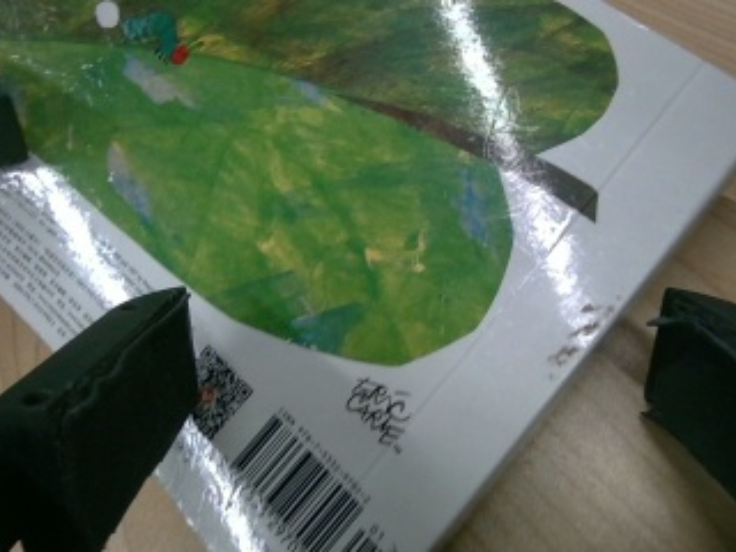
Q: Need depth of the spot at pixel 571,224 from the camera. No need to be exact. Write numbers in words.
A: Nine centimetres.
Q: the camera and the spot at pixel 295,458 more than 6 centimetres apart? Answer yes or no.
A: Yes.
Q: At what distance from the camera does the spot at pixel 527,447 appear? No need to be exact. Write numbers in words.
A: Ten centimetres.
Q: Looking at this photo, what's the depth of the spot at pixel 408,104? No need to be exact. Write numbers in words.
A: Ten centimetres.
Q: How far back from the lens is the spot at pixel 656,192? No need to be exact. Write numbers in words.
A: Nine centimetres.
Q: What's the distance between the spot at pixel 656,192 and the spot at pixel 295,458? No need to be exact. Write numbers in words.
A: Eight centimetres.
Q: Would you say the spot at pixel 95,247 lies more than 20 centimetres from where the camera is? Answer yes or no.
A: No.
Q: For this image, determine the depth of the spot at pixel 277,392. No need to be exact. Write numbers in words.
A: Eight centimetres.
